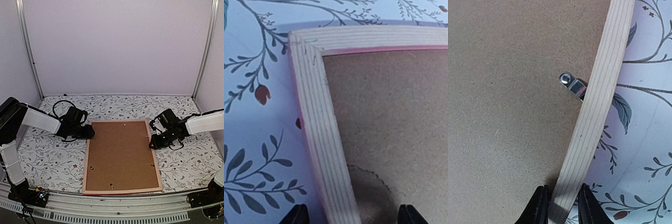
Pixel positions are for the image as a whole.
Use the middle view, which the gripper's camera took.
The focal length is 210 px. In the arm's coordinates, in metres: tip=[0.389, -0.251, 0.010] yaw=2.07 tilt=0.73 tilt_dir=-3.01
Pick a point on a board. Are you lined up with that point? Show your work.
Board: pixel (447, 139)
Spot straight below the gripper: (353, 215)
Offset right in the picture ≈ 0.061 m
Offset up in the picture ≈ 0.037 m
Picture right, in the arm's axes = (cos(yaw), sin(yaw)) = (cos(2.07), sin(2.07)) = (-0.479, 0.878)
Picture up, in the arm's axes = (-sin(yaw), cos(yaw)) = (-0.878, -0.479)
Move = offset right × picture right + offset up × picture up = 0.061 × (-0.479, 0.878) + 0.037 × (-0.878, -0.479) = (-0.062, 0.036) m
New position = tip + move = (0.389, -0.251) + (-0.062, 0.036) = (0.327, -0.215) m
Length of the move = √((-0.062)² + 0.036²) = 0.072 m
Lined up (within 0.02 m)? 0.072 ≥ 0.02, so no
